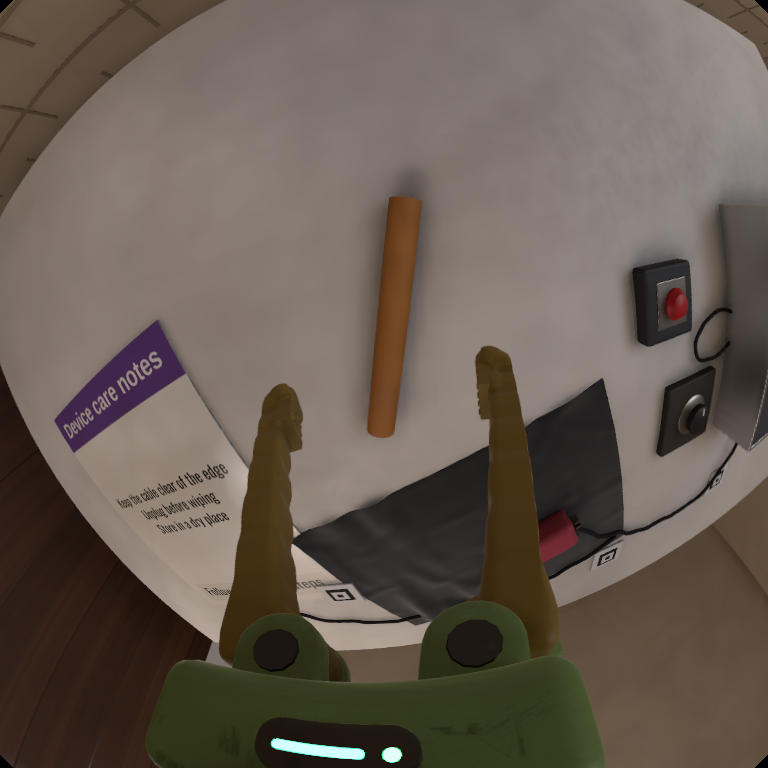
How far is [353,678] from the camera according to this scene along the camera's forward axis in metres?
1.369

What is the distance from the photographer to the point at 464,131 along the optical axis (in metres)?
0.223

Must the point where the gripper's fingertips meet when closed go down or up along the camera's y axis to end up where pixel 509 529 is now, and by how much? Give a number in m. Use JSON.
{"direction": "down", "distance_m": 0.031}

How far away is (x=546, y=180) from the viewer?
0.778 ft

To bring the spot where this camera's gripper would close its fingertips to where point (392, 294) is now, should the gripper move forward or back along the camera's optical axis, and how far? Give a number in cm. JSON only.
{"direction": "forward", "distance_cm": 8.5}

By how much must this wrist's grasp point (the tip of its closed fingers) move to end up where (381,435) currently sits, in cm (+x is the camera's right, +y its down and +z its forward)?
(-0.4, 4.9, 13.6)

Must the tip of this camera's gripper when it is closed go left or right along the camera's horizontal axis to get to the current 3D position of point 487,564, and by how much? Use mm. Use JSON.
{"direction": "right", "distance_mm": 20}

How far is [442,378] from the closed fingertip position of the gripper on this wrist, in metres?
0.154

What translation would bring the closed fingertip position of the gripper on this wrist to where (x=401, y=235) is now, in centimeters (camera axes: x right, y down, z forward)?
(1.3, -12.0, 6.6)

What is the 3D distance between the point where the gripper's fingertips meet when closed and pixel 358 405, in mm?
159

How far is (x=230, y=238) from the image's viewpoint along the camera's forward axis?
0.862 ft

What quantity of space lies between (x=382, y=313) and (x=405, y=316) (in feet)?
0.065

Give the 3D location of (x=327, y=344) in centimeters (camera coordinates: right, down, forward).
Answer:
(-5.4, -3.8, 30.4)

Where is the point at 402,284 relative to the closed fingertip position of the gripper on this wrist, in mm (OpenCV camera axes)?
(14, -82, 82)

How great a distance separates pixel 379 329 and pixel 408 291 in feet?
0.136

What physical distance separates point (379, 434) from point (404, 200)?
213 mm

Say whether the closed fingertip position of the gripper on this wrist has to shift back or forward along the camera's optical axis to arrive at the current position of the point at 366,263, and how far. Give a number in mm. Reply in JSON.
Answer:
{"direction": "forward", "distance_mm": 101}

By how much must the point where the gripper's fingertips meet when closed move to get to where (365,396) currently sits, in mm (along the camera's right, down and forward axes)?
(-20, 12, 151)

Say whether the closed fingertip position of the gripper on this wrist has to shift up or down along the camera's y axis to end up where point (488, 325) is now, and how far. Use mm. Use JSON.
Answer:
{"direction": "up", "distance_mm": 57}

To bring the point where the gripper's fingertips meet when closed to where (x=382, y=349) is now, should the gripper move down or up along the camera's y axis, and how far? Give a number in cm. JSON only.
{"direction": "up", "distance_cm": 3.1}
